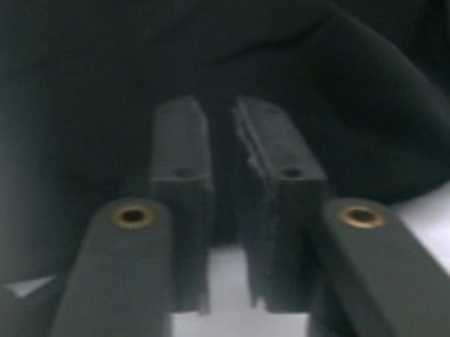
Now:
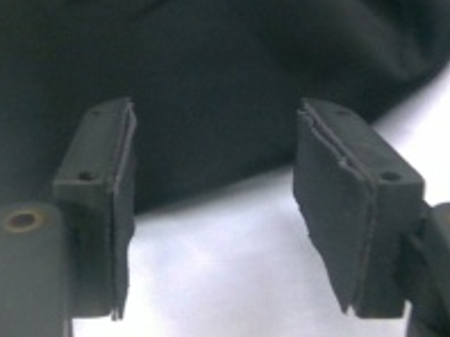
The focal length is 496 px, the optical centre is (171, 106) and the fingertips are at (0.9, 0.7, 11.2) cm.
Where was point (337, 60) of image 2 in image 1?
[401, 128]
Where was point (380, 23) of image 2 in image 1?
[443, 98]
